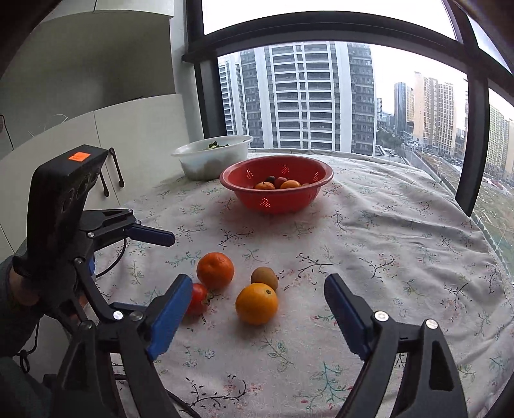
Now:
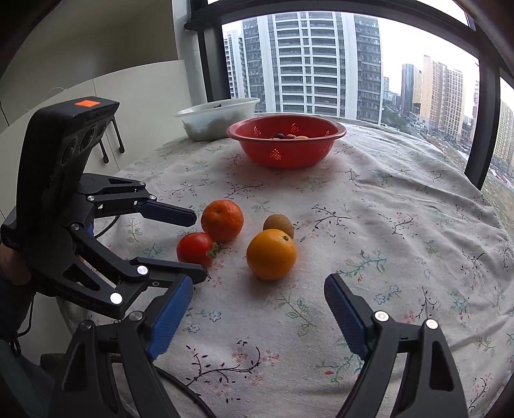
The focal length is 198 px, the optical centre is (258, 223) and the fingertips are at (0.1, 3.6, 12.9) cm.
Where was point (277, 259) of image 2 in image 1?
[261, 308]
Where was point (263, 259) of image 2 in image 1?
[250, 308]
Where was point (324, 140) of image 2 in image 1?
[311, 187]
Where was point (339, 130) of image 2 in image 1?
[327, 173]
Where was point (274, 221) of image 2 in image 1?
[260, 275]
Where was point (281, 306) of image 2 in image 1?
[264, 347]
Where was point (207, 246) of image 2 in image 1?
[202, 296]
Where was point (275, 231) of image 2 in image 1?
[260, 285]
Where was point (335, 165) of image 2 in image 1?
[322, 208]
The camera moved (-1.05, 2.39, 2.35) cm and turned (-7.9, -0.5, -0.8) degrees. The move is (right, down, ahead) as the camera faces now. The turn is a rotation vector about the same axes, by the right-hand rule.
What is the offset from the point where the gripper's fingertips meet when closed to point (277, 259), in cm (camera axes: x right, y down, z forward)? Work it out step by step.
Same point in image 1: (261, 308)
Lens distortion: too large to triangulate
Depth by eye ≈ 13.0 cm
Right of the camera = (x − centre x) × depth / focal length = (277 − 258) × 13.0 / 198 = 1.2 cm
Down from the camera = (y − centre y) × depth / focal length = (259 − 223) × 13.0 / 198 = 2.4 cm
From the fingertips = (right, down, depth) − fingertips = (1.2, 2.4, 13.0) − (0.1, 3.6, 12.9) = (1.1, -1.2, 0.1) cm
Is that point where the fingertips would close? maybe
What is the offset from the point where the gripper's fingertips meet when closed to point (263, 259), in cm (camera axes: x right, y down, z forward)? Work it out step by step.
Same point in image 1: (250, 308)
Lens distortion: too large to triangulate
Depth by eye ≈ 12.9 cm
Right of the camera = (x − centre x) × depth / focal length = (263 − 258) × 12.9 / 198 = 0.3 cm
Down from the camera = (y − centre y) × depth / focal length = (259 − 223) × 12.9 / 198 = 2.3 cm
From the fingertips = (right, down, depth) − fingertips = (0.3, 2.3, 12.9) − (0.1, 3.6, 12.9) = (0.2, -1.3, 0.0) cm
Is that point where the fingertips would close? maybe
